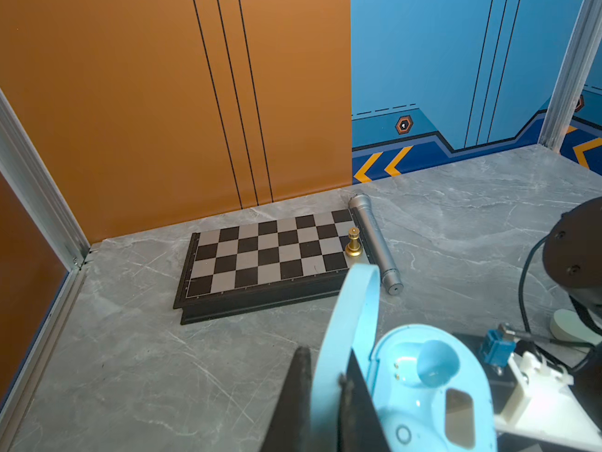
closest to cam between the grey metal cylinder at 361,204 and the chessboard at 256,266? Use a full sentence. Of the chessboard at 256,266 and the grey metal cylinder at 361,204, the one nearer the lens is the chessboard.
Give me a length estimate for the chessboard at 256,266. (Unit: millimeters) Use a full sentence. The estimate for the length of the chessboard at 256,266 is 268mm.
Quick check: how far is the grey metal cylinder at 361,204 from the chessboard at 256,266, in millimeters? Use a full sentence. The grey metal cylinder at 361,204 and the chessboard at 256,266 sit about 232mm from each other.
